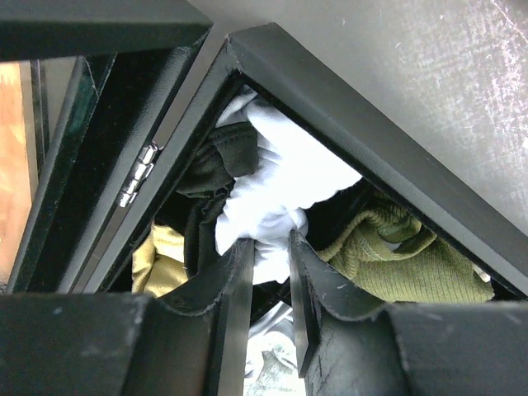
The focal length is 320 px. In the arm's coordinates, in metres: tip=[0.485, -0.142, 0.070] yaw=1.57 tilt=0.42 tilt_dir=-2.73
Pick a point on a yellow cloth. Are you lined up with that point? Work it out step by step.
Yellow cloth: pixel (158, 271)
Spot straight below the gripper: (270, 239)
Offset right in the image ≈ -0.066 m
Offset up in the image ≈ -0.035 m
Image right, in the arm's axes = (cos(yaw), sin(yaw)) = (cos(1.57), sin(1.57)) = (0.001, 1.000)
Image up, in the arm's axes = (-sin(yaw), cos(yaw)) = (-1.000, 0.001)
Move = offset right * image right + offset up * image up = -0.066 * (0.001, 1.000) + (-0.035) * (-1.000, 0.001) = (0.035, -0.066) m
Target = tip + move = (0.485, -0.142) + (0.035, -0.066) = (0.520, -0.208) m
Length of the move = sqrt(0.035^2 + (-0.066)^2) = 0.075 m
Lined up (within 0.02 m)? 0.075 >= 0.02, so no
